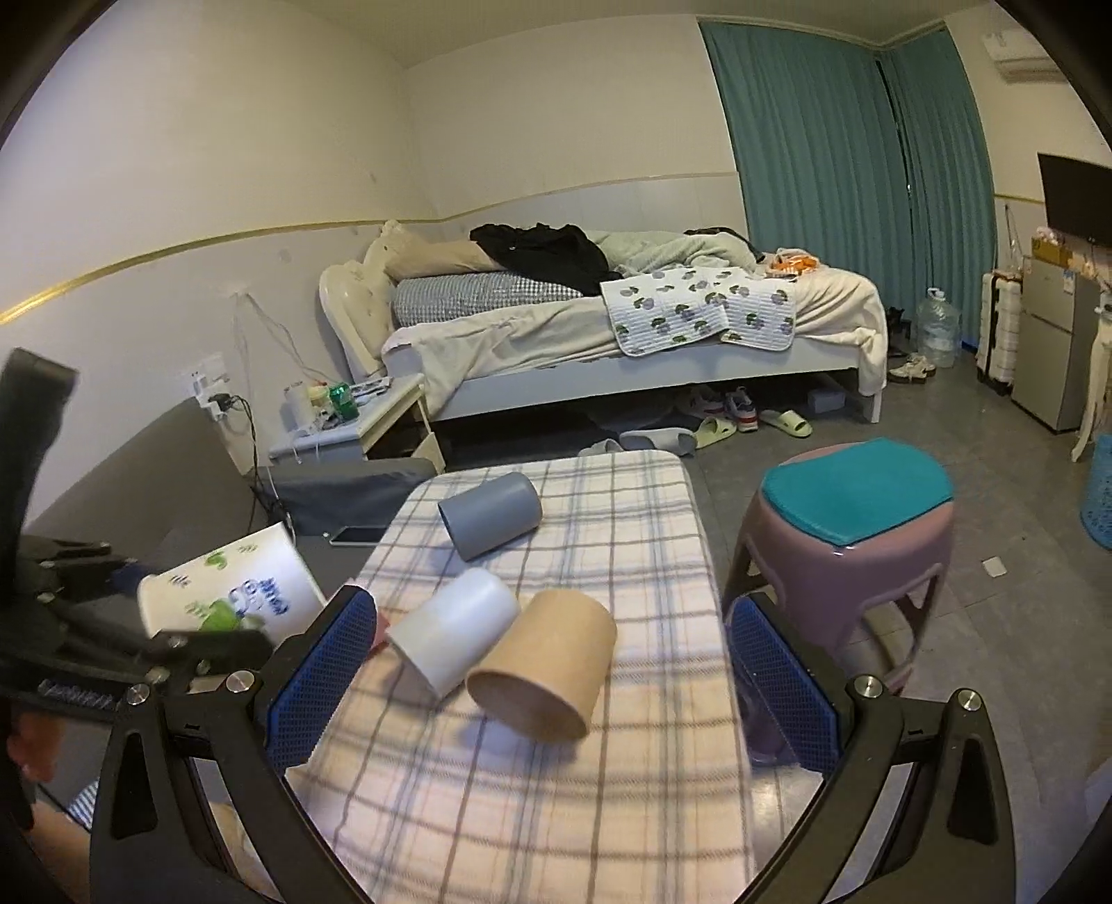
In a re-render with exponential distance fog, which would show weaker contrast, the tan cardboard cup near (546,668) or the grey cylindrical cup near (491,515)?
the grey cylindrical cup

If the camera faces along -z, as in OpenGL, which would have the smaller z coordinate, the smooth white plastic cup near (456,640) or the grey cylindrical cup near (491,515)?
the grey cylindrical cup

